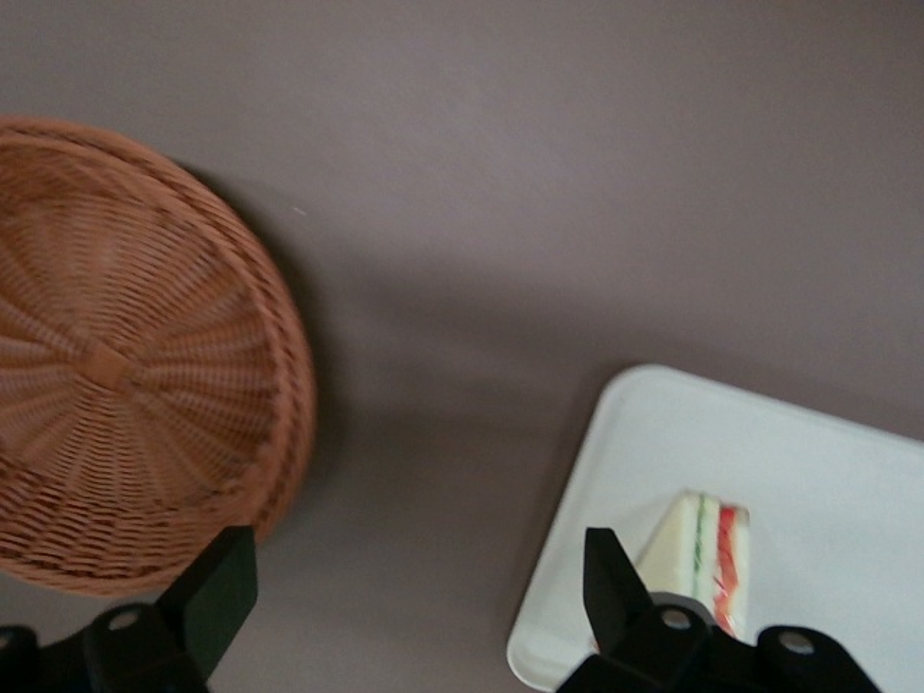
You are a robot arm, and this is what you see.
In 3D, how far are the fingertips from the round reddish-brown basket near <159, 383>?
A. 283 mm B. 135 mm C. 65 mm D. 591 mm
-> A
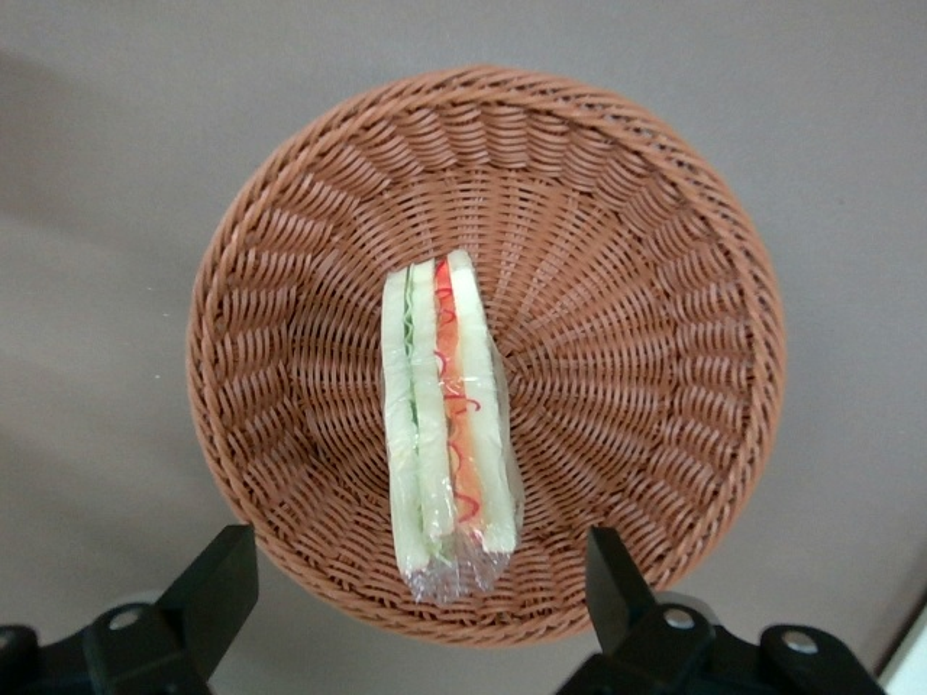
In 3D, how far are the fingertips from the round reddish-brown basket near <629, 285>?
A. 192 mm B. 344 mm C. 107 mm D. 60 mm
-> A
